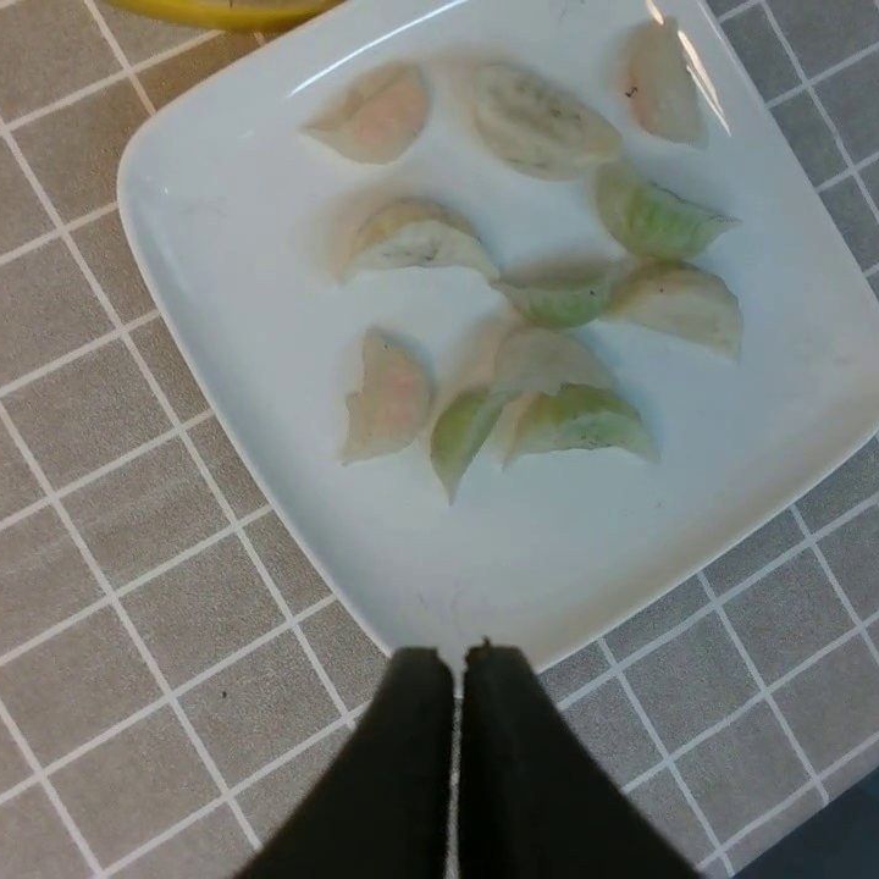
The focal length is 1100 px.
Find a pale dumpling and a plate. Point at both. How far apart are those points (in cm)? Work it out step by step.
Pale dumpling: at (369, 126), depth ~ 38.9 cm
Plate: at (570, 535), depth ~ 39.5 cm
Offset across the image ~ 16.2 cm
Depth offset = 39.5 - 38.9 = 0.6 cm
Straight-line distance = sqrt(offset across the image**2 + depth offset**2) = sqrt(16.2**2 + 0.6**2) = 16.2 cm
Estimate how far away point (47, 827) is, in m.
0.365
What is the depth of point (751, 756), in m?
0.410
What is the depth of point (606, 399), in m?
0.389
